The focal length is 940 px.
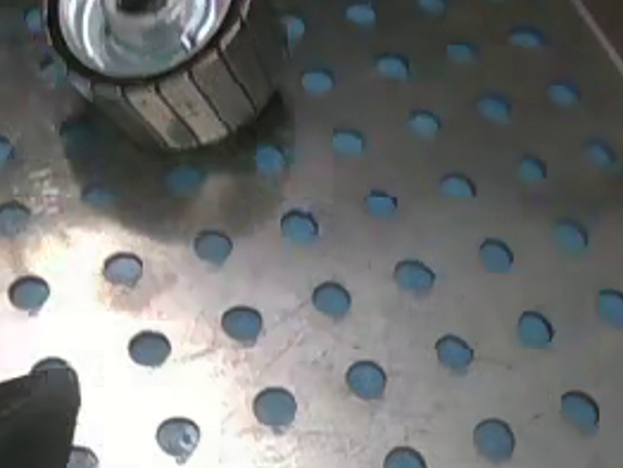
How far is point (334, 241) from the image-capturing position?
154 millimetres

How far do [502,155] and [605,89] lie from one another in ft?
0.10

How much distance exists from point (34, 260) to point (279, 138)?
0.05 m

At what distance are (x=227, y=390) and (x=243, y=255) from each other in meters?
0.02

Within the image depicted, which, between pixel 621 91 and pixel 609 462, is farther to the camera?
pixel 621 91

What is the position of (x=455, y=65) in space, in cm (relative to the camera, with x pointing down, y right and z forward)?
(-3.2, 2.7, 18.1)

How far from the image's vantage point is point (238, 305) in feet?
0.48

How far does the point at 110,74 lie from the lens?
0.15 meters

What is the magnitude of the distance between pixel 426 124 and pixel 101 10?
6.0 centimetres

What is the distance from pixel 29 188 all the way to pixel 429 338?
0.07m

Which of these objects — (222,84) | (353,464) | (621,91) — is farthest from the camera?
(621,91)

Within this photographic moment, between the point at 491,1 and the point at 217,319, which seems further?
the point at 491,1

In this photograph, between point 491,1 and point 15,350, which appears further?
point 491,1

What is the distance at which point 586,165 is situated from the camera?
16.9 centimetres

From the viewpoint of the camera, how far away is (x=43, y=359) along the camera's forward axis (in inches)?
5.47

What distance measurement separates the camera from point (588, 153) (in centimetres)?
17.1

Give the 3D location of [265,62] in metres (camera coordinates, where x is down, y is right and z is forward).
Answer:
(-0.029, -0.008, 0.161)

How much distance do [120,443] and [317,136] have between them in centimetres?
6.5

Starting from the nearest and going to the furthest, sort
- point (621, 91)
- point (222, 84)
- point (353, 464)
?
point (353, 464) < point (222, 84) < point (621, 91)

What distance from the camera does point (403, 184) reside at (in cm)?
16.2

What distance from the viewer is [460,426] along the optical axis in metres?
0.14

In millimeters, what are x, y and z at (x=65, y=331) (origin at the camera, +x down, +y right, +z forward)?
(15, -37, 142)

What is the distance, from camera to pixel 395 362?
0.463 feet
